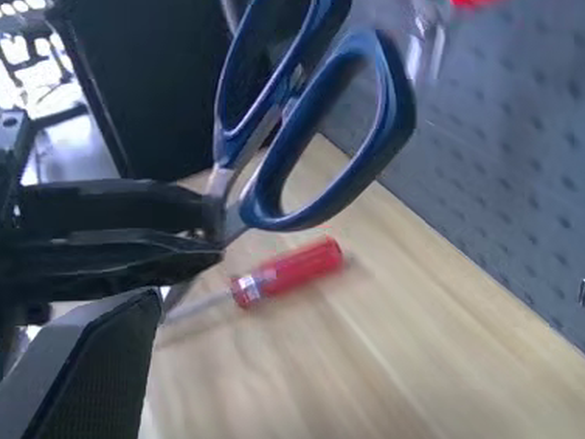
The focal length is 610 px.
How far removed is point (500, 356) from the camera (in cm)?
34.4

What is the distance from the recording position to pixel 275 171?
18.2cm

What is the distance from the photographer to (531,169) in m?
0.318

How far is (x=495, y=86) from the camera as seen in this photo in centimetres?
31.9

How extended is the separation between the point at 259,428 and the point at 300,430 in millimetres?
23

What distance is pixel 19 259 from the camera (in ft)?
0.660

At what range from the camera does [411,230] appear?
0.462 m

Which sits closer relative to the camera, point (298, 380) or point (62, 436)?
point (62, 436)

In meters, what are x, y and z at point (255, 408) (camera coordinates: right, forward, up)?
(-0.022, 0.350, -0.111)

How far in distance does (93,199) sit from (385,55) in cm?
12.0

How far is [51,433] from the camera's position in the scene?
2.61 inches

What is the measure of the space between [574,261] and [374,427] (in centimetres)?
13.9

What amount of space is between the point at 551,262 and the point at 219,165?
20.7 centimetres

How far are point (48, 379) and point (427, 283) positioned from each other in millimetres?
360

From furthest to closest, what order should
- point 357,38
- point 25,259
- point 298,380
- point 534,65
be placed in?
point 298,380
point 534,65
point 25,259
point 357,38

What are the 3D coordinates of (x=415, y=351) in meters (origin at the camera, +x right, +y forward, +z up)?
(0.075, 0.361, -0.080)

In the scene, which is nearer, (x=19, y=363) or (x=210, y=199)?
(x=19, y=363)

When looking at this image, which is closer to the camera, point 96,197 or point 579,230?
point 96,197

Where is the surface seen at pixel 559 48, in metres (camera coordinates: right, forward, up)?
(0.119, 0.267, 0.076)

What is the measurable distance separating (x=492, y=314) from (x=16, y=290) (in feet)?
0.911

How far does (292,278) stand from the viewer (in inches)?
17.09

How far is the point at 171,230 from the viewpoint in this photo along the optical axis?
0.223 metres

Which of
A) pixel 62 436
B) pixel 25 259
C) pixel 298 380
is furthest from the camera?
pixel 298 380
